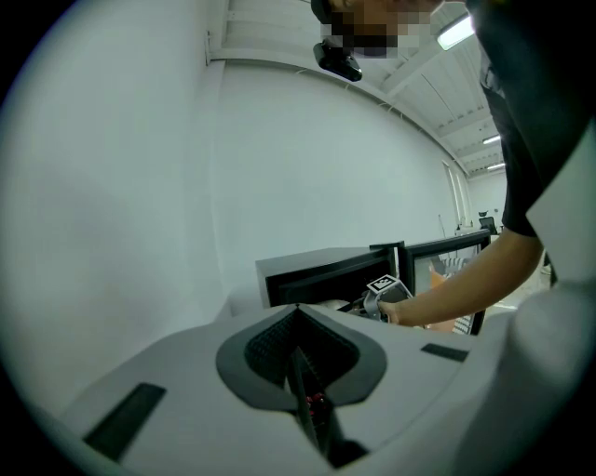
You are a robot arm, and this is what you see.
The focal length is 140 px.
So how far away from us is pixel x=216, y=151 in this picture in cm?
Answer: Approximately 68 centimeters
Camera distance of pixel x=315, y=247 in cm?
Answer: Approximately 87 centimeters
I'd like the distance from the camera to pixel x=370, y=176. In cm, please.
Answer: Approximately 103 centimeters
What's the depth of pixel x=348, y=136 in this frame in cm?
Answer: Approximately 98 centimeters
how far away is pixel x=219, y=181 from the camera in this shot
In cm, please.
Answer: Approximately 69 centimeters
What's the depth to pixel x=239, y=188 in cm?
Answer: Approximately 73 centimeters
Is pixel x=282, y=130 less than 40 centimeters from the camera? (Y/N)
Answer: N
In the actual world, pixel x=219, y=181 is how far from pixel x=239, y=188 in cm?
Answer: Approximately 12 centimeters
